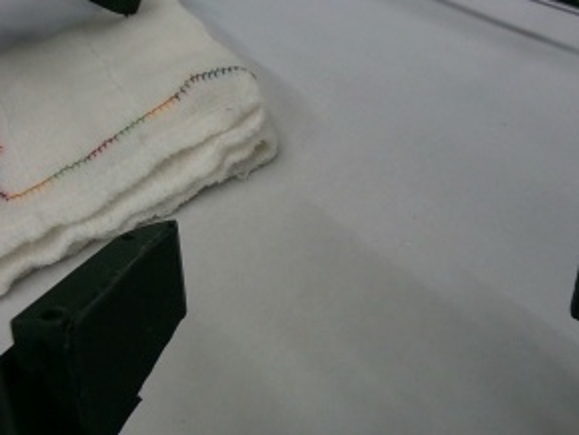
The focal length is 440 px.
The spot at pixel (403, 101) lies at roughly 17 cm from the camera.
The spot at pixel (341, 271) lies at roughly 14 cm from the camera.
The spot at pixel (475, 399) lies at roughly 11 cm from the camera.
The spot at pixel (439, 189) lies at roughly 15 cm from the camera.
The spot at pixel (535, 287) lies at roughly 12 cm from the camera.
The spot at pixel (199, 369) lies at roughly 14 cm from the camera.
